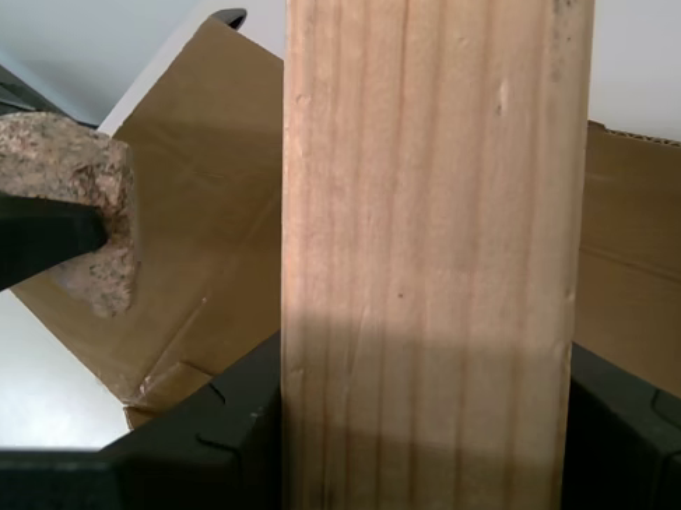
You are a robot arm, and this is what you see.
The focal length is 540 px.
Compare the depth of the spot at pixel (69,376) and the spot at pixel (362,133); which is closer to the camera?

spot at pixel (362,133)

From where this photo was taken, how far away is the spot at pixel (175,77) (m)? Number only.

0.247

Is the spot at pixel (418,495) further away from the camera than the spot at pixel (175,210)?

no

please estimate depth for the spot at pixel (628,344)
[m] Number only.

0.246

What's the range from the camera to the spot at pixel (494,158) (m)? Number only.

0.066

What is the true 3D distance from the spot at pixel (418,495) to the spot at pixel (362,133) (m)? Number only.

0.048

